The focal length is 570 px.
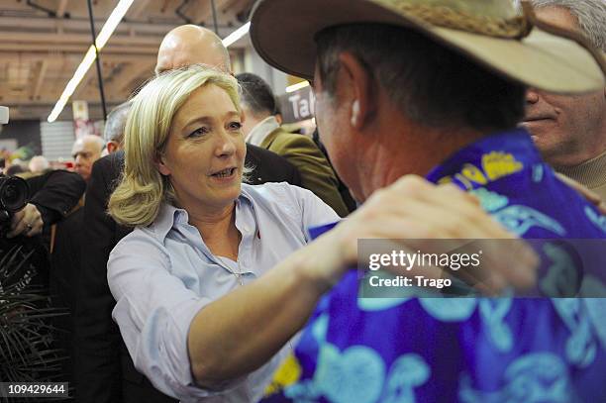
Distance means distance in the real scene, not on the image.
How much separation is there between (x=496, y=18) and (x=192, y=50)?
49.4 inches

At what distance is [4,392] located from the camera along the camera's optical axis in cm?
115

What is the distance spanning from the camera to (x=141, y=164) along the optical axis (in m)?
1.13

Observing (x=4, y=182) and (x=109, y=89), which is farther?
(x=109, y=89)

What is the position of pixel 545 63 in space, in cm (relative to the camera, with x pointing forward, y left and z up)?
(55, -23, 13)

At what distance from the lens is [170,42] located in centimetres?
172

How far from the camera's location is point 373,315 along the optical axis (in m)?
0.53

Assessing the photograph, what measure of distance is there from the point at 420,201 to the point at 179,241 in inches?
26.7

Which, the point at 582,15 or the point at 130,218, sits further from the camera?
the point at 582,15

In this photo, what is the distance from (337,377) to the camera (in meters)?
0.54

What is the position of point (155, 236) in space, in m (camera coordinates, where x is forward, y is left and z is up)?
(1.02, 0.26, -0.06)

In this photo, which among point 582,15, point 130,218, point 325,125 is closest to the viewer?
point 325,125

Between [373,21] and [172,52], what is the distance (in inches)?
48.5

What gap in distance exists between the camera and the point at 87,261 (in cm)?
133

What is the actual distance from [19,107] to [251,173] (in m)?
0.58

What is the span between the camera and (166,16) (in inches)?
140

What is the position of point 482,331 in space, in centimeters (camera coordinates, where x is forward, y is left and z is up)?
(51, -16, -12)

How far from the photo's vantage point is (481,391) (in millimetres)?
508

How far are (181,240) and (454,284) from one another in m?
0.62

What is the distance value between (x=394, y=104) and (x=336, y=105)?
7 cm

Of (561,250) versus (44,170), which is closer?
(561,250)

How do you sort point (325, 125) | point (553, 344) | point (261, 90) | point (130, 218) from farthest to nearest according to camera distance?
point (261, 90), point (130, 218), point (325, 125), point (553, 344)

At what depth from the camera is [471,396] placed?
513mm
